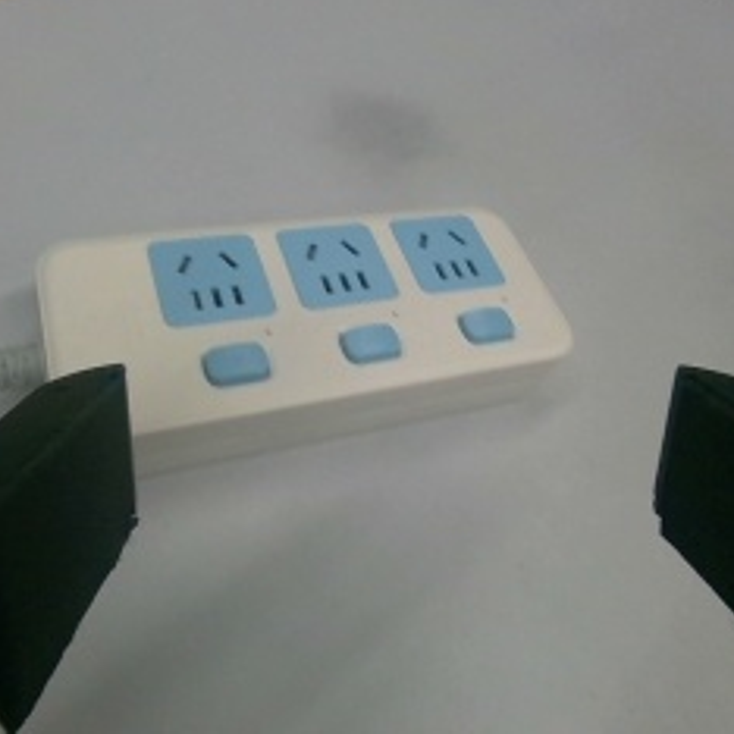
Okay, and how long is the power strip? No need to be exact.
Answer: approx. 17cm
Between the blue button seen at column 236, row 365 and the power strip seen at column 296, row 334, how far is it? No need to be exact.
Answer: approx. 2cm
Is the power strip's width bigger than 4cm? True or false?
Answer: true
